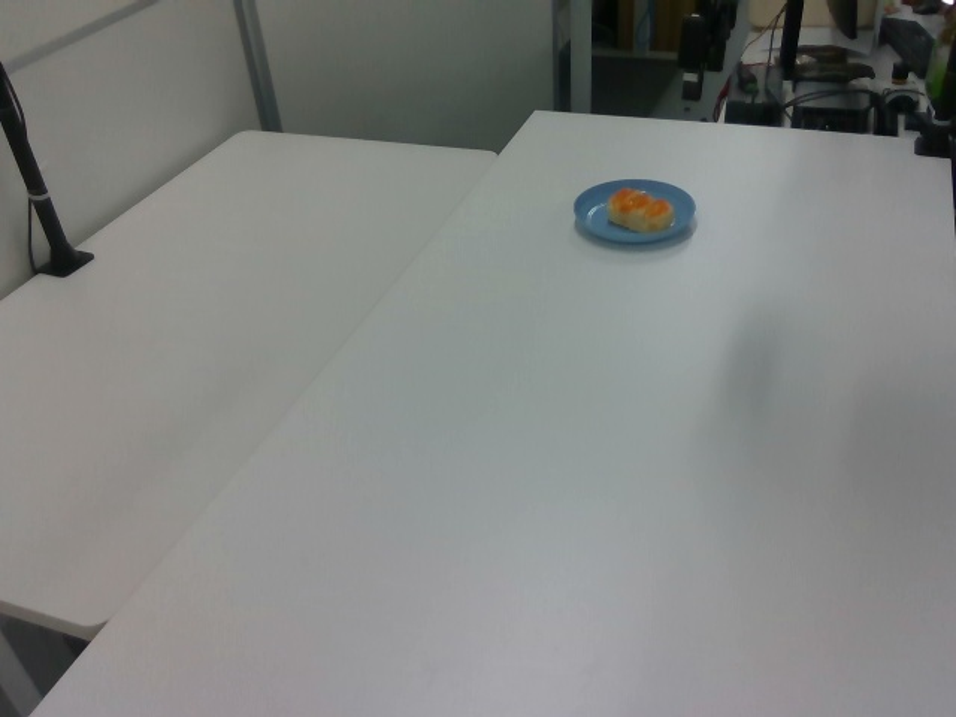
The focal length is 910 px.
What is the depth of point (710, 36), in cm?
104.6
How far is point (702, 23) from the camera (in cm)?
99.9
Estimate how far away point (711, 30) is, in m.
1.038
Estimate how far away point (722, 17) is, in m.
1.034
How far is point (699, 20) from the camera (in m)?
1.001
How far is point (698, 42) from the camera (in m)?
1.011
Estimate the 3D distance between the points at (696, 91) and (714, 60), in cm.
9.5
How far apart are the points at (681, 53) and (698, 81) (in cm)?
4.9
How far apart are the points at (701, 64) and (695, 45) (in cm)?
2.4
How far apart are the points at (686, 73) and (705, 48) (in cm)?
3.4
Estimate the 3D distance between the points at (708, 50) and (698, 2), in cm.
5.3
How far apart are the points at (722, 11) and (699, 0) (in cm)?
5.1
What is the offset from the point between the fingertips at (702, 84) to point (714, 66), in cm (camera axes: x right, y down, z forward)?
2.1, -3.0, 2.5
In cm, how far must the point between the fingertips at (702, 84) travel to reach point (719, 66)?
4.5
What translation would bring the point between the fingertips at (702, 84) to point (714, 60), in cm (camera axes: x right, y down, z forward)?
2.0, -3.6, 2.0
